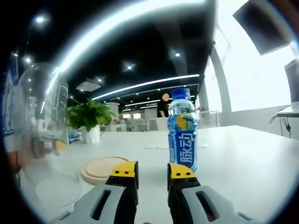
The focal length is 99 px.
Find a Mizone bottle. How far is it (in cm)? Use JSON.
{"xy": [183, 132], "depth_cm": 19.3}
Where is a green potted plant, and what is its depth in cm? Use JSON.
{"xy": [90, 117], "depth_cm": 53.1}
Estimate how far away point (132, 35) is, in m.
1.773
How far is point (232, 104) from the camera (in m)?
1.576
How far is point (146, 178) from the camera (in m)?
0.199
